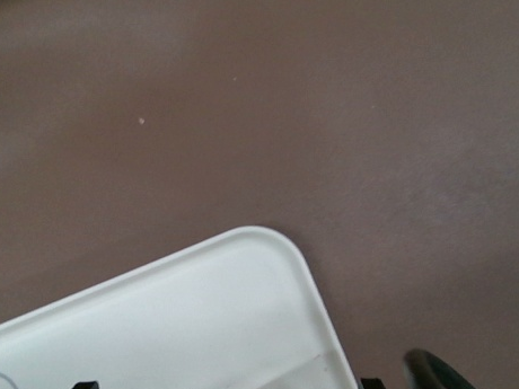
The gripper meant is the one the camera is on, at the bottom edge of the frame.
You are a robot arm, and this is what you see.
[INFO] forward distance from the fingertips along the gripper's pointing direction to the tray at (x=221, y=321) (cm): 9.0
